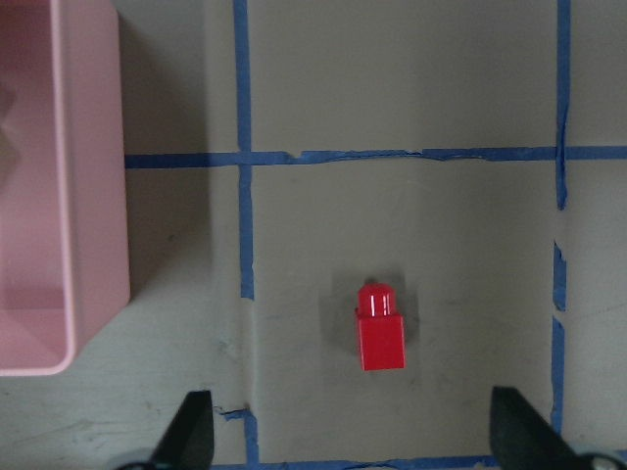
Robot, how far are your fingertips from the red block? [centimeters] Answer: 15.9cm
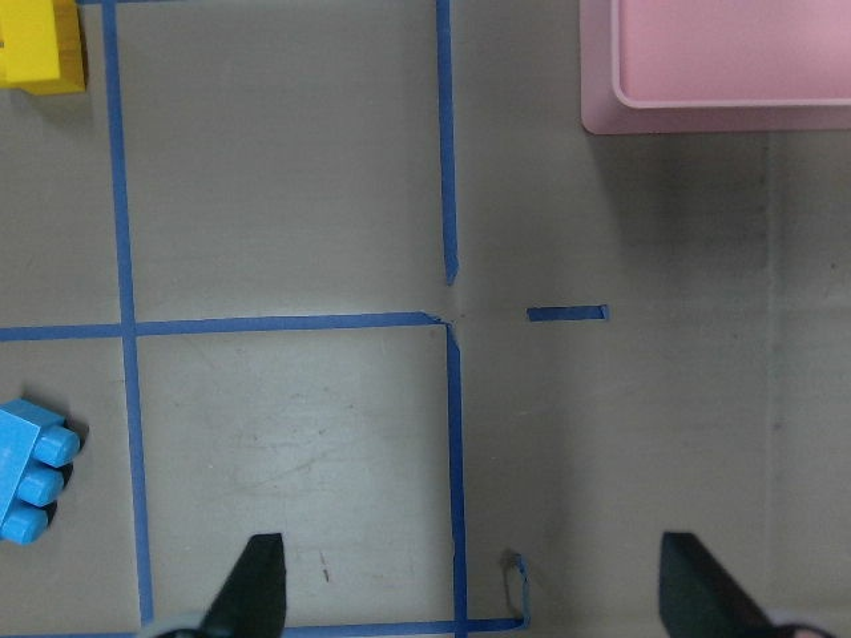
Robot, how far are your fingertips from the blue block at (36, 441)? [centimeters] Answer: 39.6cm
